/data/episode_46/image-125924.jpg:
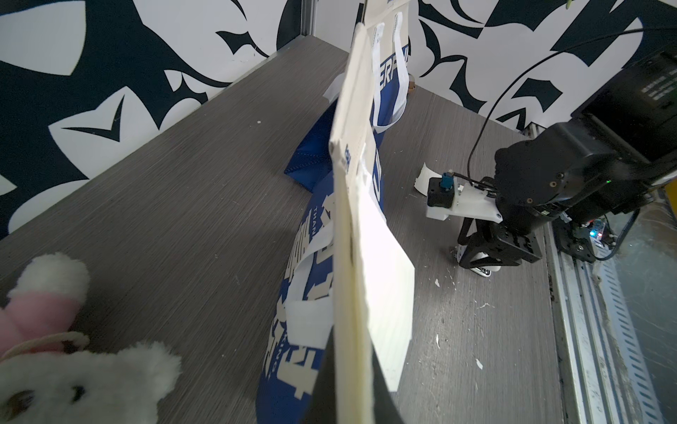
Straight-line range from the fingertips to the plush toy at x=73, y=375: 22.8 centimeters.
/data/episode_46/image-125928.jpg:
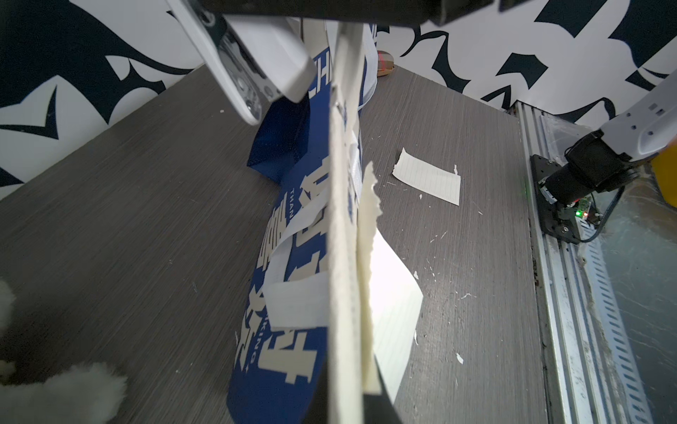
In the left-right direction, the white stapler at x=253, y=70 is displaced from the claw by 4.2 centimeters left.
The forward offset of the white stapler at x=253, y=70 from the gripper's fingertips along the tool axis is 5.9 centimeters.
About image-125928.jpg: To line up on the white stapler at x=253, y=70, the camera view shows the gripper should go up.
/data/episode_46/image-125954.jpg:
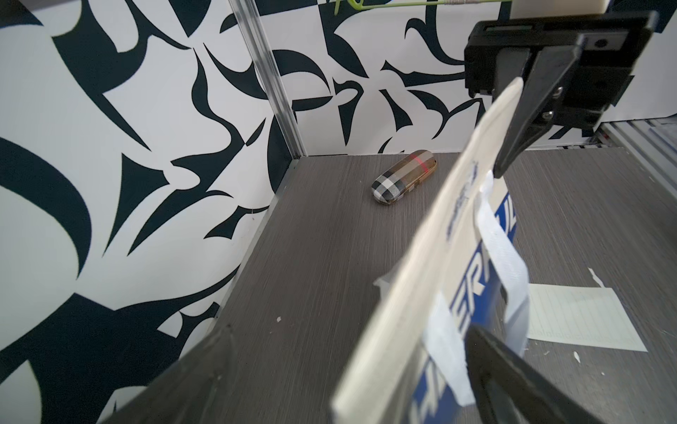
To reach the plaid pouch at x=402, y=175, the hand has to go right.
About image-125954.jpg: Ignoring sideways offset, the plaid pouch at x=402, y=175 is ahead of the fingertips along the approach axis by 38.9 centimeters.
